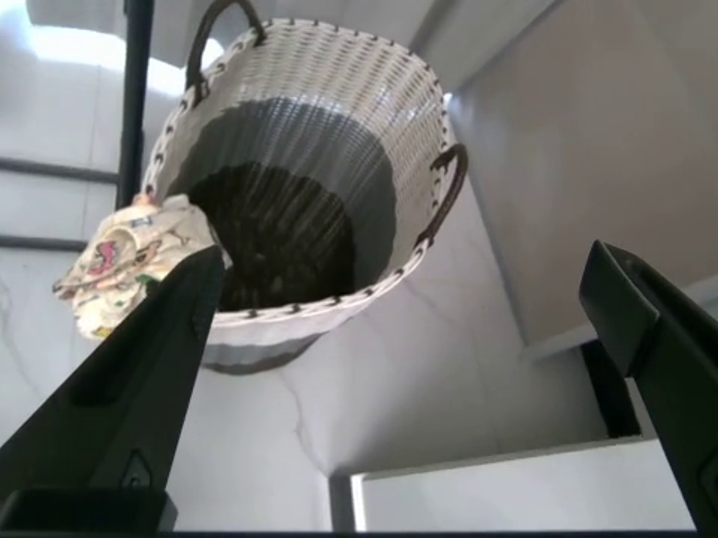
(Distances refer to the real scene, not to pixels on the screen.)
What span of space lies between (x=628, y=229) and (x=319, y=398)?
0.72 metres

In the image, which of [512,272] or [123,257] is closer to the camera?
[123,257]

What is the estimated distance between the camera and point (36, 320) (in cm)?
73.8

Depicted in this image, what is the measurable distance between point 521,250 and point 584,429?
46.8 centimetres

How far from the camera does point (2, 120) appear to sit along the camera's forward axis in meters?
0.83

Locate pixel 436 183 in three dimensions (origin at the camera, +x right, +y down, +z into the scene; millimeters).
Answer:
(94, -106, 593)

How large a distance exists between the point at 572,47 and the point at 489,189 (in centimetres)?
38.7

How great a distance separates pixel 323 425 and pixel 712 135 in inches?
35.36

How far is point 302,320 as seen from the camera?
1.543 feet

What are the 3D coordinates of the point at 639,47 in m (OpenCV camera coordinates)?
(0.590, -0.468, 0.998)

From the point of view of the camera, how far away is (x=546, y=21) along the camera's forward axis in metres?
1.20

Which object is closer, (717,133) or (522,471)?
(522,471)

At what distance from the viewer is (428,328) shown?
3.514 ft

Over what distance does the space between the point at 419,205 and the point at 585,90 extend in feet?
2.34

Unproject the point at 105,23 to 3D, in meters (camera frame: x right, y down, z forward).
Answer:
(-0.494, -0.480, 0.940)

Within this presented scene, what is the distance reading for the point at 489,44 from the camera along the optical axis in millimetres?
1257

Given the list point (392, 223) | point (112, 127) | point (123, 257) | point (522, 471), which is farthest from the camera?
point (112, 127)

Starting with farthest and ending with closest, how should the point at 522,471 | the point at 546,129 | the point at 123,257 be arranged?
the point at 546,129, the point at 522,471, the point at 123,257

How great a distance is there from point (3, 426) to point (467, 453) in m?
0.80

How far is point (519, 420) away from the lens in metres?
1.09

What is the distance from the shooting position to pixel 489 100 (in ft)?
4.39

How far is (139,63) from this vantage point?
548 mm

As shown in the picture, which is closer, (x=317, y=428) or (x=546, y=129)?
(x=317, y=428)
